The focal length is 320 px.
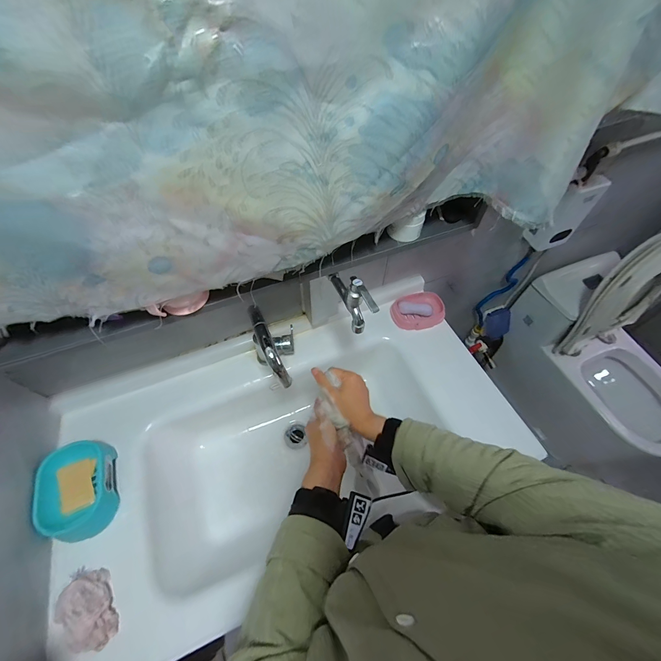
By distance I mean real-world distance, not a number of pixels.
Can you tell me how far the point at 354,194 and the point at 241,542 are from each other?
738 millimetres

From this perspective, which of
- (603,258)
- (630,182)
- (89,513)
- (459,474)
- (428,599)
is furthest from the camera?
(603,258)

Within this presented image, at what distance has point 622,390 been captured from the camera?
1212mm

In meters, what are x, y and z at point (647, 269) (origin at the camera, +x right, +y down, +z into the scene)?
(0.952, -0.183, 0.947)

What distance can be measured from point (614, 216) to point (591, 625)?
5.057 feet

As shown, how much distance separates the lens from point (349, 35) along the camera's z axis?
0.271 metres

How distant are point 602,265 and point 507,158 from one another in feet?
3.522

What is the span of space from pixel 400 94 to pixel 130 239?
30.4 cm

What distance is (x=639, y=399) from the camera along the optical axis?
116.3cm

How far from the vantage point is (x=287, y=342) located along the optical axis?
0.707 metres

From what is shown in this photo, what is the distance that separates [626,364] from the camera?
4.028 ft

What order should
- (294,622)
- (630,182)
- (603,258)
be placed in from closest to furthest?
1. (294,622)
2. (630,182)
3. (603,258)

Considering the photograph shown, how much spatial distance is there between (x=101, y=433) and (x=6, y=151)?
1.885 ft

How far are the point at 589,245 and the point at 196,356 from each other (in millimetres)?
1586

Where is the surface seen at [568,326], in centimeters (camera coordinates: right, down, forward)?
(83.3, -1.4, 110.5)

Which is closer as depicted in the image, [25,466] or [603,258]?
[25,466]

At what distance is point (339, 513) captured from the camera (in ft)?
1.389

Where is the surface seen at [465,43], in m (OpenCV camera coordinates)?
(0.121, -0.256, 0.281)

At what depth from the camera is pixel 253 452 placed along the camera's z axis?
0.769m

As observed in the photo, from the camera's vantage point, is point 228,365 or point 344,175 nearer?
point 344,175

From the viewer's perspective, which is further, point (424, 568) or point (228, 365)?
point (228, 365)

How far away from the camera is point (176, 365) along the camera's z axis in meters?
0.704

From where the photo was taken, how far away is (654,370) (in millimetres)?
1155
